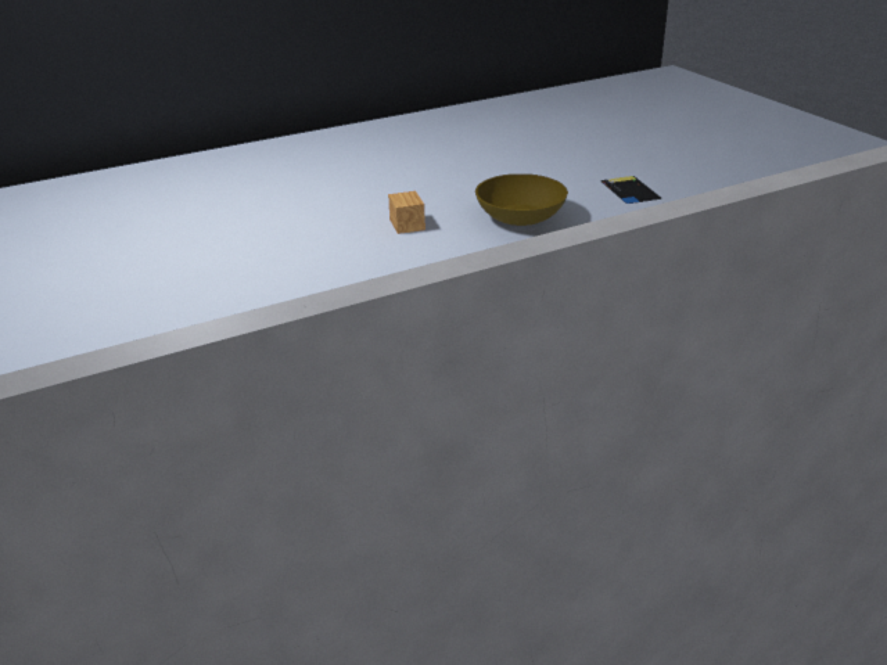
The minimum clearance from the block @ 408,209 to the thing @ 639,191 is 0.279 m.
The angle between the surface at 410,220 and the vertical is 0 degrees.
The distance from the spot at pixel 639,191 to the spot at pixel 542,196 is 0.145 m.
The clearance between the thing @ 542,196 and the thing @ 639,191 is 0.096 m.
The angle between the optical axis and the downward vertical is 58 degrees.
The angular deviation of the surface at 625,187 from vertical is 90 degrees.
